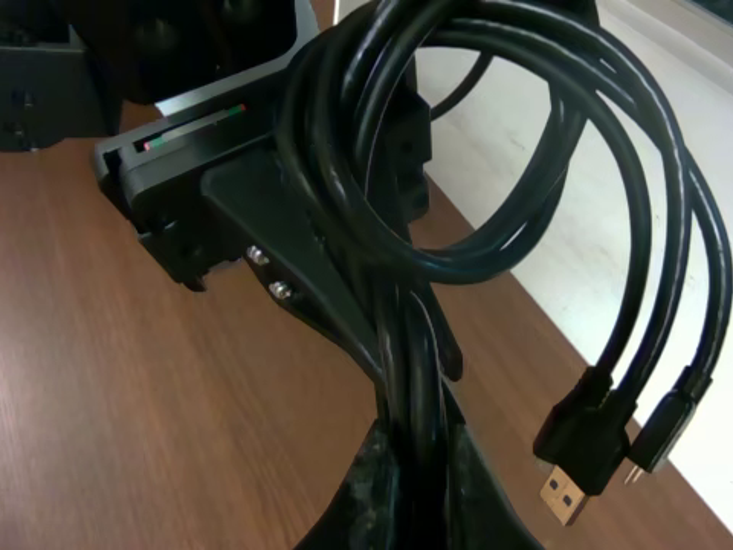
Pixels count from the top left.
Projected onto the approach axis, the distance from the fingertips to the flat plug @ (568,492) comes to 3.5 cm.
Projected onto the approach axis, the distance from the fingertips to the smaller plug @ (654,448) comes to 2.9 cm.
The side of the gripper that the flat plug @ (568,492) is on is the right.
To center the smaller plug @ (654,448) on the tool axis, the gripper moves 5.9 cm right and 2.6 cm down.
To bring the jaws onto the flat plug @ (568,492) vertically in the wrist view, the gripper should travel 4.9 cm down.
